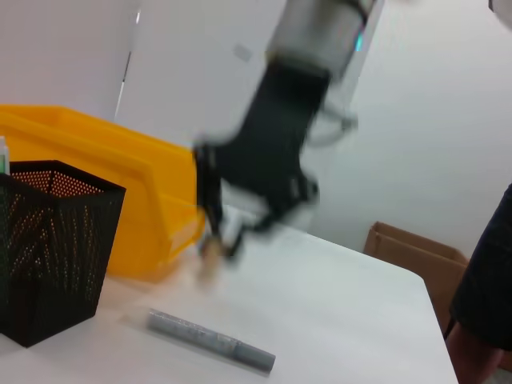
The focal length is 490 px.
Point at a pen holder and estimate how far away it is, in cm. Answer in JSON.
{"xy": [59, 211], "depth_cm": 31.0}
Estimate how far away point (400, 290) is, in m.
0.68
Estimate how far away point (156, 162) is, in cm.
56.0
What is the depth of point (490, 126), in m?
2.60
